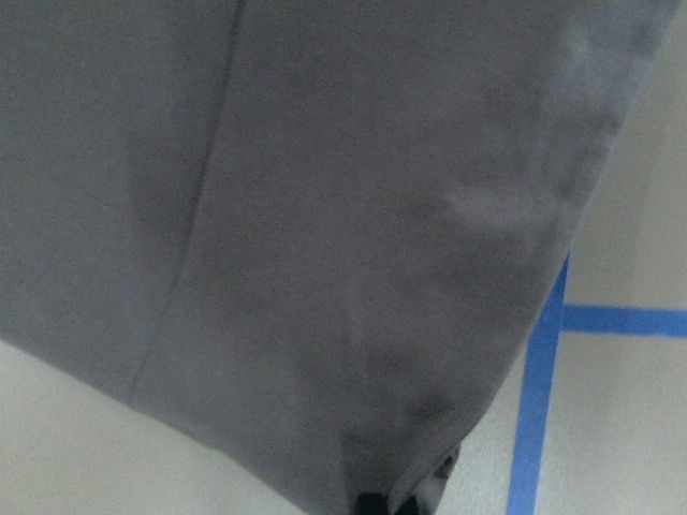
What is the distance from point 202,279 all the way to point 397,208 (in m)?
0.07

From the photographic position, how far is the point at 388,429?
16.2 centimetres

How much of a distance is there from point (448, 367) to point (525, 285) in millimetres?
37

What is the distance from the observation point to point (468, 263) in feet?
0.53

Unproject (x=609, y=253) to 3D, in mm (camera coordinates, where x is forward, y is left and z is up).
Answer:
(164, -87, 1)

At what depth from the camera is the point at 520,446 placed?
181 mm

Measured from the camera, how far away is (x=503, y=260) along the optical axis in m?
0.16

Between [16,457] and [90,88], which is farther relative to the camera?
[16,457]

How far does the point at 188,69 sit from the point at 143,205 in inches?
1.94

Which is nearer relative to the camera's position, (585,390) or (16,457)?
(585,390)

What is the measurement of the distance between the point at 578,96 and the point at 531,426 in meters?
0.11

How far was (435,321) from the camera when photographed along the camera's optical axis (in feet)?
0.54

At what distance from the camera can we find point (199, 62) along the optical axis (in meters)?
0.17

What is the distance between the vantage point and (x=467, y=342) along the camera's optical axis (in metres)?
0.16

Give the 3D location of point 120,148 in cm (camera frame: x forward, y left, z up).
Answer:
(17.3, 7.8, 3.7)

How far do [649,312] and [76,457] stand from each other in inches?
8.69

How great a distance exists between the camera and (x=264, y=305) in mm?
168

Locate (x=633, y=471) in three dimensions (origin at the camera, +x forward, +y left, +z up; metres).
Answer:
(0.178, -0.104, -0.078)

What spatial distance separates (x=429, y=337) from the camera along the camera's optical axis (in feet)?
0.53

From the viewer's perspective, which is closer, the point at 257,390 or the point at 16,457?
the point at 257,390

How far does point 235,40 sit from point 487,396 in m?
0.14
